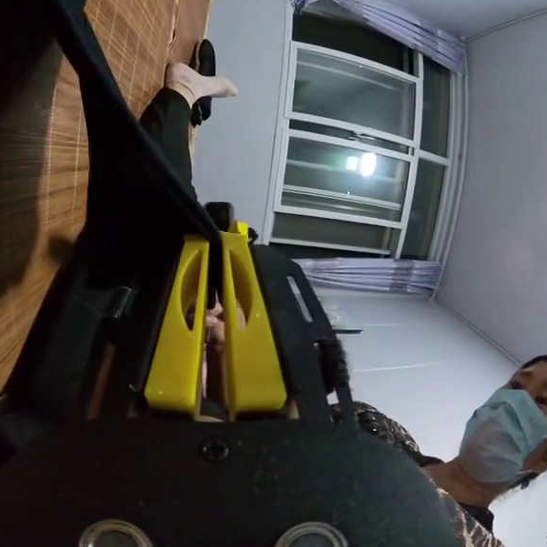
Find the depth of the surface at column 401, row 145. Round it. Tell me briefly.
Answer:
2.4m or so.
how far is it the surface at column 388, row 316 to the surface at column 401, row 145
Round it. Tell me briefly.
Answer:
Roughly 1.6m.
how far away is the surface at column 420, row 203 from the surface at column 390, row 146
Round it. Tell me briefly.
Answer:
The distance is about 0.7m.
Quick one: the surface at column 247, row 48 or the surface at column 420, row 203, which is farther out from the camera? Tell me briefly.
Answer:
The surface at column 420, row 203.
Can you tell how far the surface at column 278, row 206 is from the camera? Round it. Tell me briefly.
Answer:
Roughly 2.3m from the viewpoint.
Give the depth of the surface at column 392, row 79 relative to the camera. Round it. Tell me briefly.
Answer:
It's roughly 2.1m from the lens.
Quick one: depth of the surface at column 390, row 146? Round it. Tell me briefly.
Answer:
Around 2.3m.
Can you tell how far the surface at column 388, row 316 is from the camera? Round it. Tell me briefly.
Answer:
It's roughly 2.3m from the lens.
